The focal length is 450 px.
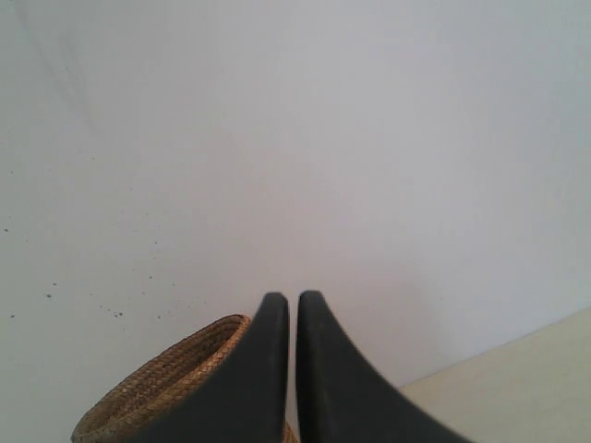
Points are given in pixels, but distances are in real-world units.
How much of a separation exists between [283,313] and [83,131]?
1.272ft

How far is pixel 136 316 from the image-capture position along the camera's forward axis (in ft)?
1.509

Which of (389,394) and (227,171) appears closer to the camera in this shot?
(389,394)

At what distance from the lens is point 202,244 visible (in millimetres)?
468

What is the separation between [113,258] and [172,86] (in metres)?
0.177

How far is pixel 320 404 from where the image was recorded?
0.070 metres

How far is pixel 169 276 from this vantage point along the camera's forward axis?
460 millimetres

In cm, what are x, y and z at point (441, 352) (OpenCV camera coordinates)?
(20.9, 20.7, 64.7)

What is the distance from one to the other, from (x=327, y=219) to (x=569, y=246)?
1.081 ft

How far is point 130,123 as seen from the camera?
0.430 m

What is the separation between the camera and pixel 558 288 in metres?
0.616

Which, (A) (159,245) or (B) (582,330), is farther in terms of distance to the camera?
(B) (582,330)

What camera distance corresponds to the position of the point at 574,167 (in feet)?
1.731

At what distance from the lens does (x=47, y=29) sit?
406mm

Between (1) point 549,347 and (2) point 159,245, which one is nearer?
(2) point 159,245

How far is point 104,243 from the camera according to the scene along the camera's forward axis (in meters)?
0.444

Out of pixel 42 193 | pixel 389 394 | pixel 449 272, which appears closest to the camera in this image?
pixel 389 394

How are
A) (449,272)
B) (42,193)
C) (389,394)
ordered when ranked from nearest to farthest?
(389,394)
(42,193)
(449,272)

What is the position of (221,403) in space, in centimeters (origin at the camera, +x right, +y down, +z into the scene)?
(-1.1, 3.0, 6.9)

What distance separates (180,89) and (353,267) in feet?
0.860

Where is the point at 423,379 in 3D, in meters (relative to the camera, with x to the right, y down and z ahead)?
(0.204, 0.274, 0.722)

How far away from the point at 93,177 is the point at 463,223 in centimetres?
40.0

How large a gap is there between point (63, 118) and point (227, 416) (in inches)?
16.70
